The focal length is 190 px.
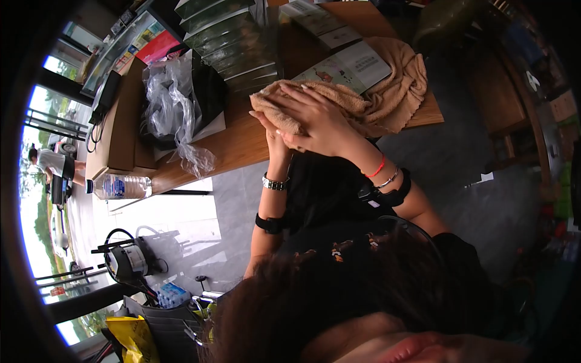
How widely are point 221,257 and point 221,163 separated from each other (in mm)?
1050

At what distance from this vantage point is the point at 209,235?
3.837 ft

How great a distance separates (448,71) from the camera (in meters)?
1.089

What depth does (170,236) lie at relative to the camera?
48.09 inches

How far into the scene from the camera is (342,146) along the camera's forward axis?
11.34 inches

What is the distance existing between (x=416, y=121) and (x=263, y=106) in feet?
1.060

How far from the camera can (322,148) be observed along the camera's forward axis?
0.959 ft

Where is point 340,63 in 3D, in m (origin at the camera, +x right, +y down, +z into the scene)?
(0.076, -0.246, 0.317)

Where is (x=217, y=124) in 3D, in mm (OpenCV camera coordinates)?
(-193, -136, 376)

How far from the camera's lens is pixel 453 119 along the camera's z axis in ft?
3.476

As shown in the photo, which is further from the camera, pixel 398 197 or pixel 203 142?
pixel 203 142

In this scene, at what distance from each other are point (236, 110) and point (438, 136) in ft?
4.318

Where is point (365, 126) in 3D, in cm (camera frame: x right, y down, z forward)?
(11.9, -11.0, 33.1)

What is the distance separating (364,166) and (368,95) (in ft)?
0.526

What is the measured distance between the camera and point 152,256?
4.099 feet

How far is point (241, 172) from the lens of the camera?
1166mm

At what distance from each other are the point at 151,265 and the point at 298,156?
1.842 meters

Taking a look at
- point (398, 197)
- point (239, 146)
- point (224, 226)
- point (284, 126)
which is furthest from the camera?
point (224, 226)

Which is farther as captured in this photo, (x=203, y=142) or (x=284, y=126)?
(x=203, y=142)

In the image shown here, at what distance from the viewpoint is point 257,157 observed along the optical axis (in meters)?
0.381

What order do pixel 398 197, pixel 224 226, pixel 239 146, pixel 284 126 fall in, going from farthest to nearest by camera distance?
pixel 224 226 > pixel 239 146 > pixel 398 197 > pixel 284 126

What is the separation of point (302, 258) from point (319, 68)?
1.109ft
